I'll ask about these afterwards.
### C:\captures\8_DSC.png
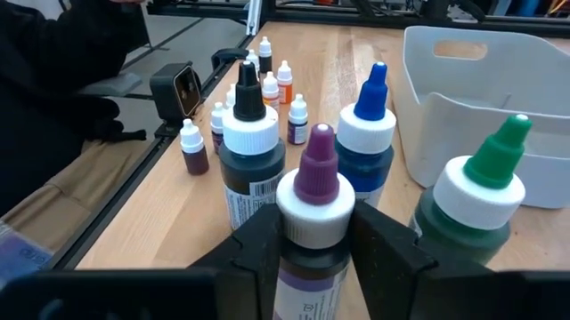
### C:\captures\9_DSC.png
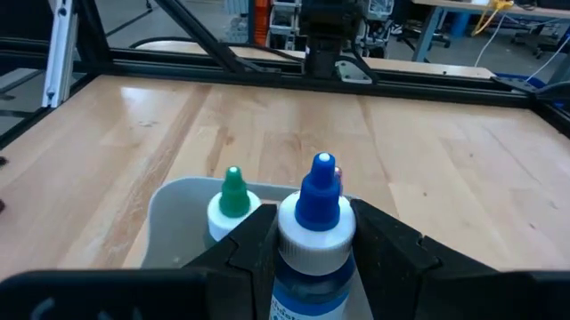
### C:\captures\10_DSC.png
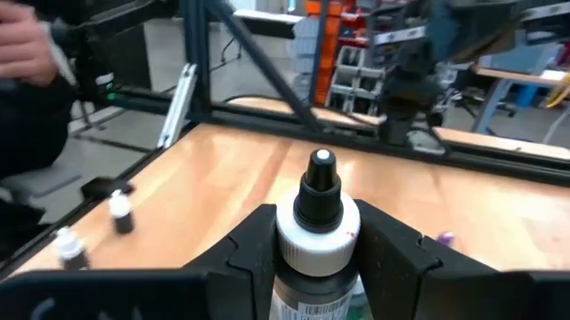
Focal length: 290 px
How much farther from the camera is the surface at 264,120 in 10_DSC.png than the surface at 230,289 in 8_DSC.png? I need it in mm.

505

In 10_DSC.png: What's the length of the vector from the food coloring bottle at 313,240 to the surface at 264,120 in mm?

476

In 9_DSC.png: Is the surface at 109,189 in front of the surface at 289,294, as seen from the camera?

no

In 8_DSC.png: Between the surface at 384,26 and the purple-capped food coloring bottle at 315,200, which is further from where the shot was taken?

surface at 384,26

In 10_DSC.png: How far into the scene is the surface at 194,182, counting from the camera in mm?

390

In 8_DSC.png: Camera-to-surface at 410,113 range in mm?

257

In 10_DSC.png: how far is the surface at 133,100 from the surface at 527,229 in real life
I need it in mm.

686

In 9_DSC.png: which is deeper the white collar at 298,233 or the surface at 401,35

surface at 401,35

